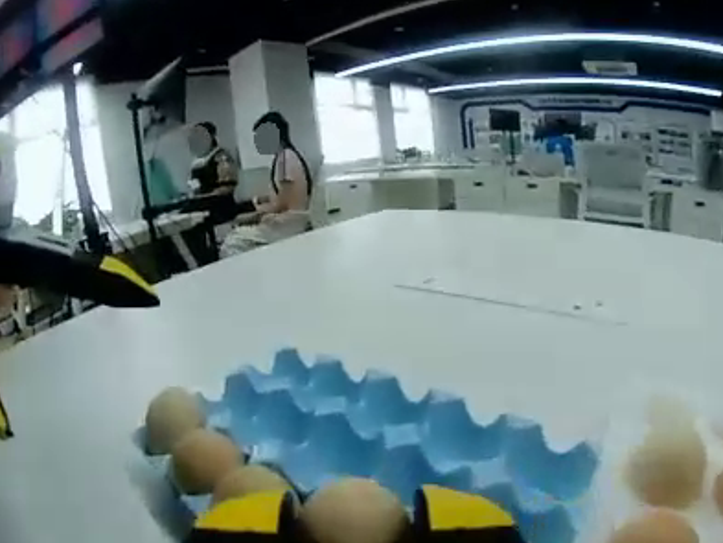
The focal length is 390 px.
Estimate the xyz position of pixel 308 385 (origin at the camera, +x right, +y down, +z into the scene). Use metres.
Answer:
(-0.037, 0.079, 0.258)

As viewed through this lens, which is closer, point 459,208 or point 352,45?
point 459,208

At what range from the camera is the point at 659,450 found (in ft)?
0.39

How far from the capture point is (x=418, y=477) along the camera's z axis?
0.16 metres

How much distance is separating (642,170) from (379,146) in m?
4.57

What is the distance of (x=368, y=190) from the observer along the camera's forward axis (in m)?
3.22

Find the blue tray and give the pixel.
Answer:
[387, 418]

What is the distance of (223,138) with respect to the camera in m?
4.59

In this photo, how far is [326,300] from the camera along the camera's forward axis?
1.567ft

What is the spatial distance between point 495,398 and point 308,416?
13.2cm

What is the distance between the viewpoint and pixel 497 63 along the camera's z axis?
17.944ft

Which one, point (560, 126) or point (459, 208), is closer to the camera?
point (459, 208)

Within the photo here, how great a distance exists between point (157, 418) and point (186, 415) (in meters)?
0.02

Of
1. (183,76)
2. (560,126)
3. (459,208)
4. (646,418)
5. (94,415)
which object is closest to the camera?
(646,418)

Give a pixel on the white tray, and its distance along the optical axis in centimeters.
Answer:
(611, 450), 14.5 centimeters

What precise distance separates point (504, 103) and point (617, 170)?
4886 mm

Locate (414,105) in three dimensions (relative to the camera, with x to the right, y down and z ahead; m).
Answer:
(0.902, -2.830, 6.110)

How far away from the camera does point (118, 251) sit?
1.83 meters

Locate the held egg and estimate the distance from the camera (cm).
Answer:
[354, 542], 8.6 cm

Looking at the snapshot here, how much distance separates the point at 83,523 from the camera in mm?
149
